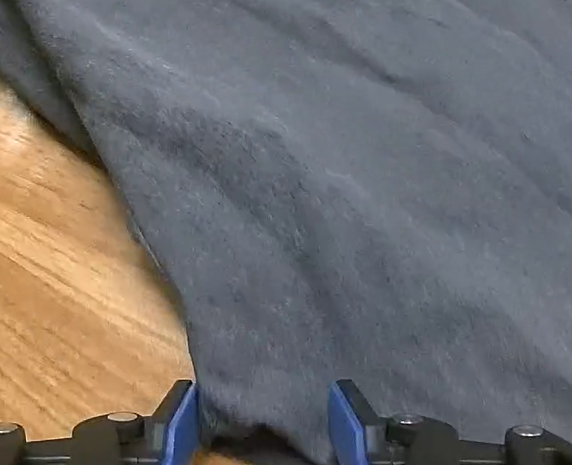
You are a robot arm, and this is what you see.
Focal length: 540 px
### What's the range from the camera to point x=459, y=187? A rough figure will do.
18 cm

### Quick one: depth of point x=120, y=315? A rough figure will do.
19 cm

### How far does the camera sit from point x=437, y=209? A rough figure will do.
18 cm

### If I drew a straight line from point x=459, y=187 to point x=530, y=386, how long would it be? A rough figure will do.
7 cm

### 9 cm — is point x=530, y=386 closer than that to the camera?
no

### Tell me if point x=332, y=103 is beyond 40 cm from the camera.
no

